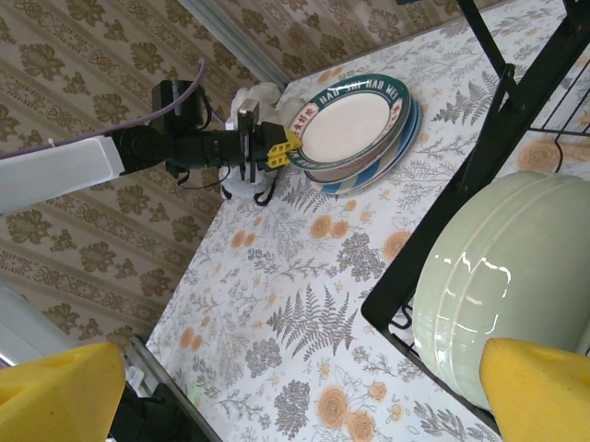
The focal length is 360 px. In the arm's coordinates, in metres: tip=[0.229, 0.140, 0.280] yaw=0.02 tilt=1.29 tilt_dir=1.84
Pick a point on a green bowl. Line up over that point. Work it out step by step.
Green bowl: pixel (507, 277)
Spot straight below the gripper: below the picture
Gap right in the picture ≈ 0.041 m
Gap up in the picture ≈ 0.058 m
Picture right, in the arm's axes = (cos(yaw), sin(yaw)) = (cos(0.02), sin(0.02)) = (1.000, 0.020)
Picture up, in the arm's axes = (-sin(yaw), cos(yaw)) = (-0.020, 1.000)
Move = gap right · picture right + gap up · picture up = 0.041 · (1.000, 0.020) + 0.058 · (-0.020, 1.000) = (0.040, 0.059) m
Goal = tip + move = (0.229, 0.140) + (0.040, 0.059) = (0.269, 0.199) m
Distance to move = √(0.040² + 0.059²) = 0.071 m
Lined up before the move (within 0.02 m)? 0.071 ≥ 0.02, so no
